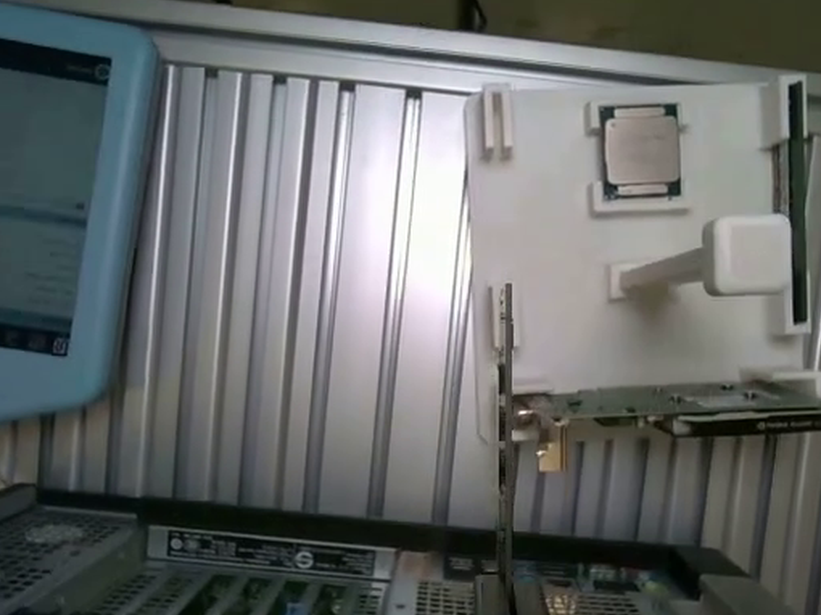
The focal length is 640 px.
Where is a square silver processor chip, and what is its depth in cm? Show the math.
Pixel: (639, 134)
Opposite edges: (639, 107), (643, 195)
Apparent size = sqrt((643 - 639)**2 + (195 - 107)**2) = 88 px
True size ~ 5.0 cm
Depth = focal length * true size / apparent size = 640 * 5.0 / 88 = 36.4 cm
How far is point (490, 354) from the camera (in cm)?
37.8
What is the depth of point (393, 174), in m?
0.376
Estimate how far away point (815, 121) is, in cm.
38.2
